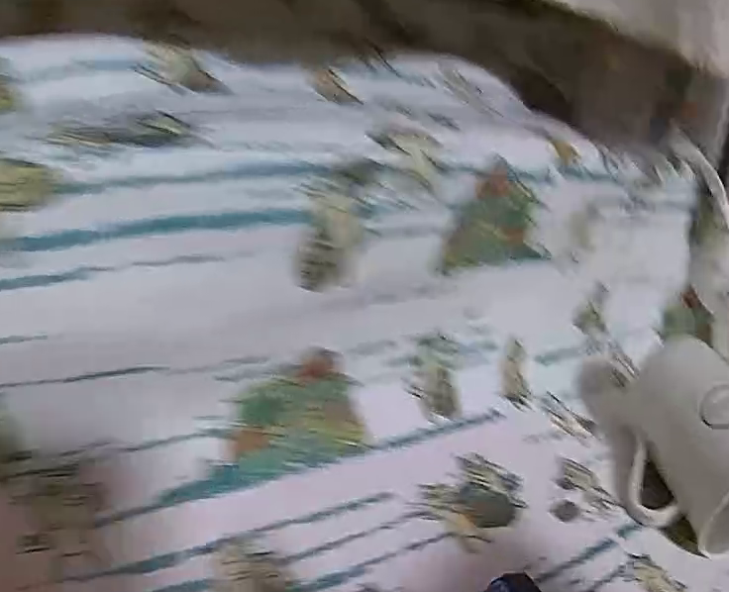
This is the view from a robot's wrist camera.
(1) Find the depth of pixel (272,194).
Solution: Around 22.0 cm.
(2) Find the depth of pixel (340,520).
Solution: Around 26.1 cm.
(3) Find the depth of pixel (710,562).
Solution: Around 28.6 cm.
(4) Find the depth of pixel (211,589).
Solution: Around 21.3 cm.
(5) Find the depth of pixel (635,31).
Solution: Around 31.1 cm.
